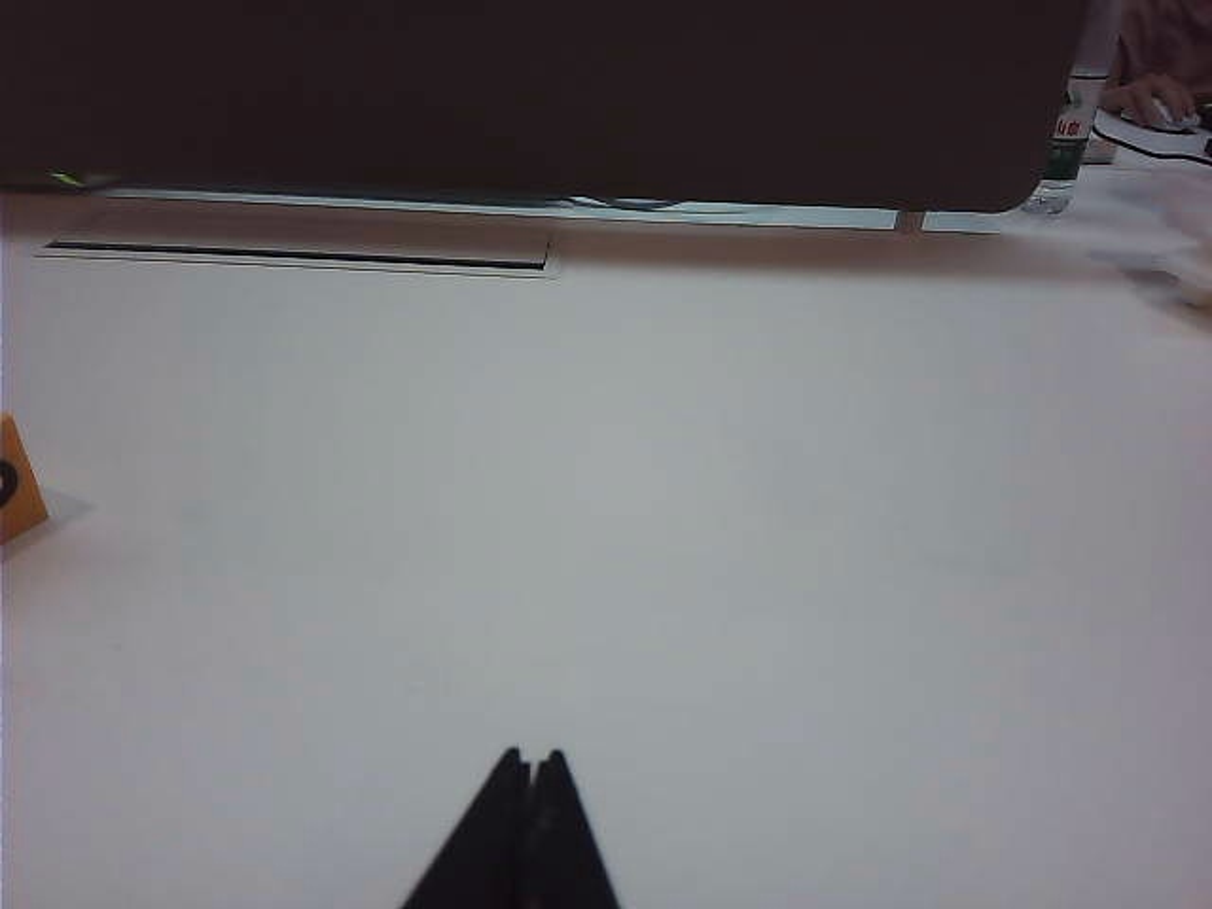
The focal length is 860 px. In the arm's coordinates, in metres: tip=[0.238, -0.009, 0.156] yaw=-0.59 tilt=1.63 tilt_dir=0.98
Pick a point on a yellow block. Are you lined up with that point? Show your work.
Yellow block: at (16, 480)
Spot straight below the gripper: below the image
Gap right in the image ≈ -0.233 m
Gap up in the image ≈ 0.231 m
Image right, in the arm's axes = (cos(yaw), sin(yaw)) = (cos(-0.59), sin(-0.59)) = (0.831, -0.556)
Image up, in the arm's axes = (-sin(yaw), cos(yaw)) = (0.556, 0.831)
Move = gap right · image right + gap up · image up = -0.233 · (0.831, -0.556) + 0.231 · (0.556, 0.831) = (-0.065, 0.322) m
Goal = tip + move = (0.238, -0.009) + (-0.065, 0.322) = (0.173, 0.313) m
Length of the move = √((-0.065)² + 0.322²) = 0.328 m
Lined up (within 0.02 m)? 0.328 ≥ 0.02, so no
